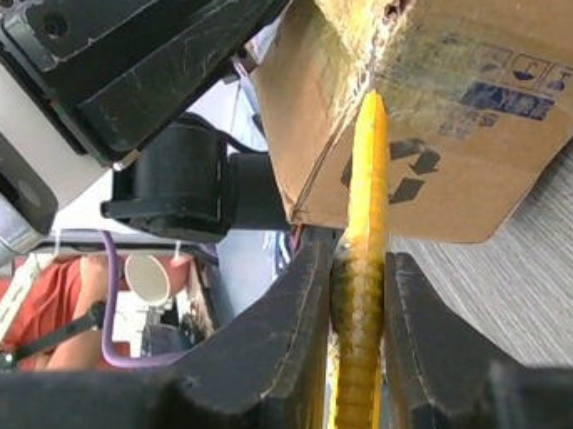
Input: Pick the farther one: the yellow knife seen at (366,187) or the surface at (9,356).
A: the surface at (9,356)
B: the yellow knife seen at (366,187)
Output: A
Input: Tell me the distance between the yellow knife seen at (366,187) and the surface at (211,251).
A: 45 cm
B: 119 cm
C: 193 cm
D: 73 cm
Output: D
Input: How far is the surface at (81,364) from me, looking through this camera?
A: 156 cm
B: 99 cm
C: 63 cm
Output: A
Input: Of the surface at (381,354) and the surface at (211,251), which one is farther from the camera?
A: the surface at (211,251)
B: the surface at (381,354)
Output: A
